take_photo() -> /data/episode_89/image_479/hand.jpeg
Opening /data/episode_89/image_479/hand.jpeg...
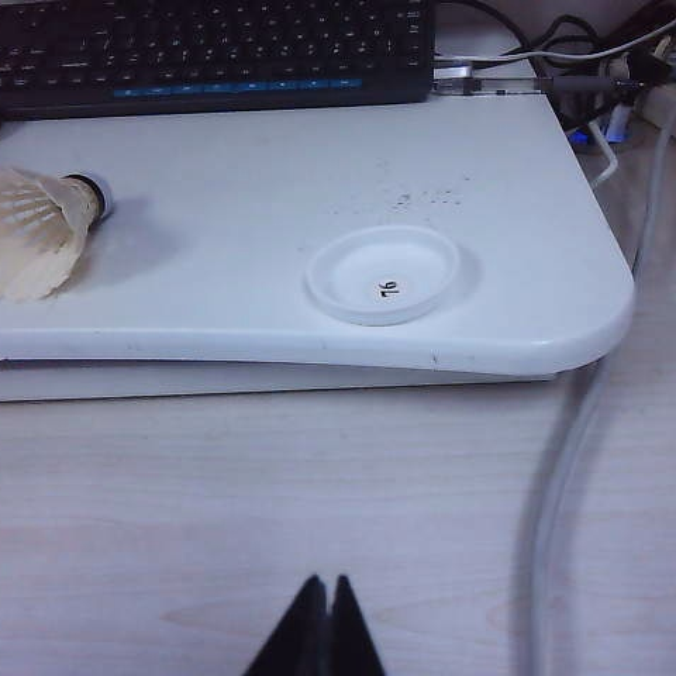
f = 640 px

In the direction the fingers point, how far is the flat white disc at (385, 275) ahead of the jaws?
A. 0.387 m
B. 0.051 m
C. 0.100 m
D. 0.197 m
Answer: D
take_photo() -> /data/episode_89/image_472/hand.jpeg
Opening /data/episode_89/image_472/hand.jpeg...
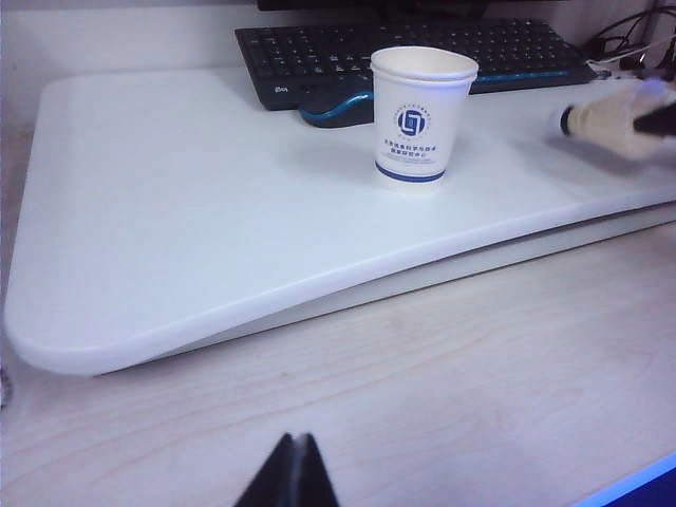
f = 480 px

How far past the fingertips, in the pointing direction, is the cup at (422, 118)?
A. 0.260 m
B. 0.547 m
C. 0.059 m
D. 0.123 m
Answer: A
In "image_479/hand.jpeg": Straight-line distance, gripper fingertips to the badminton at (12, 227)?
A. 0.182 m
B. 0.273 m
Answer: B
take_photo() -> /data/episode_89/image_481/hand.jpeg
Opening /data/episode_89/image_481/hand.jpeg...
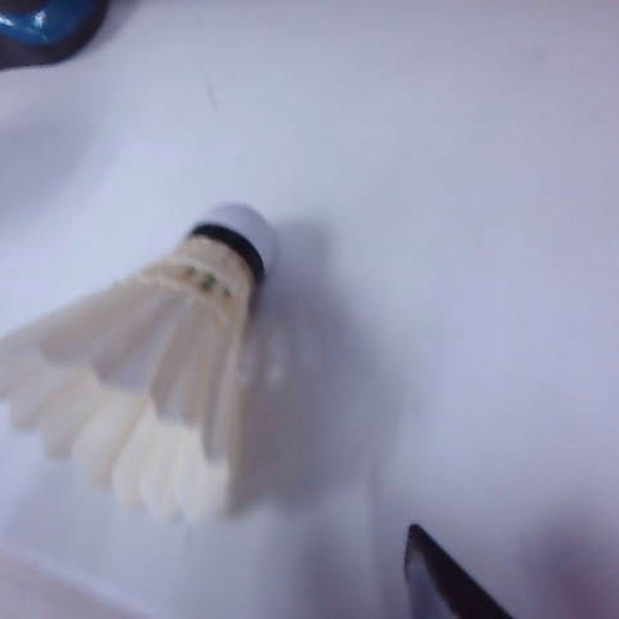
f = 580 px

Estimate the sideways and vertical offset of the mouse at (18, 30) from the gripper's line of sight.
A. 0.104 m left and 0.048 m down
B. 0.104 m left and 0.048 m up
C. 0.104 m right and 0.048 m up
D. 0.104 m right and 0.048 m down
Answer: B
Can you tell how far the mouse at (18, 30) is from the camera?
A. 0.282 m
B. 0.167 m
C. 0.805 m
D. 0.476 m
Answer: A
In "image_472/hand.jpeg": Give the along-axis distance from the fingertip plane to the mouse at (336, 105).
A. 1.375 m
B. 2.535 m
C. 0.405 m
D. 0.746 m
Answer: C
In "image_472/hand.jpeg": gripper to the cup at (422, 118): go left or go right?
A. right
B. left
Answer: A
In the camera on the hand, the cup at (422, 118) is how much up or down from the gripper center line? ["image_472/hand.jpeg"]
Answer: 0.004 m up.
